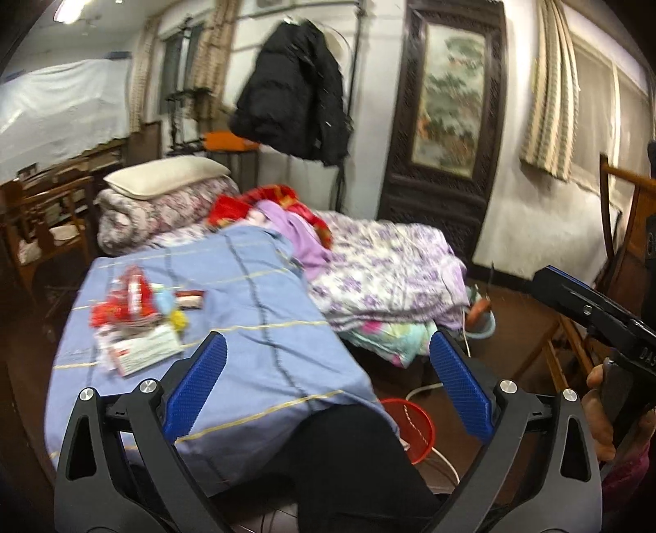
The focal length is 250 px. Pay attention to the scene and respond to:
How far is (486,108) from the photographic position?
934 mm

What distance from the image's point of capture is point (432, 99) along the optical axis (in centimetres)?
103.0

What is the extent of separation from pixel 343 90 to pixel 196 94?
1.245m

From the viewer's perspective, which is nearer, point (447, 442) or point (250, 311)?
point (250, 311)

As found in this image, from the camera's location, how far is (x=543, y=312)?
4.139 feet

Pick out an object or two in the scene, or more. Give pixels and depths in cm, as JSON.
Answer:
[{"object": "red bin", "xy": [412, 427], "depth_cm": 60.2}, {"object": "pillow", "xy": [163, 176], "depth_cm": 101.0}, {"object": "black coat", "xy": [295, 94], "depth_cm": 85.6}, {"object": "purple floral quilt", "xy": [393, 267], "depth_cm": 81.6}]

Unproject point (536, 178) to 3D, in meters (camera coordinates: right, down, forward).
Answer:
(1.310, -0.528, 1.125)

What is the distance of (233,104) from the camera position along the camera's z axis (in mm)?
1605

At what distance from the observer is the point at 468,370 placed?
7.7 cm

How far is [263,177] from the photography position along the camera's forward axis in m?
1.764

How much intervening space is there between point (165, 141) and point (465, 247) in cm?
282.9

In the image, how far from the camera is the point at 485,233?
141.5cm

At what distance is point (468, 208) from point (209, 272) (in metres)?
1.239

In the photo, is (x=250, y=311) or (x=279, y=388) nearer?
(x=279, y=388)

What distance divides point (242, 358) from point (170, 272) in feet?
0.937

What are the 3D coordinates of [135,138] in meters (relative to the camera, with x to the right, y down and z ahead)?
(-2.314, -1.476, 2.081)

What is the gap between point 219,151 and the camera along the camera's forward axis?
144.2cm

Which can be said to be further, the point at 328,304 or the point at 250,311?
the point at 328,304
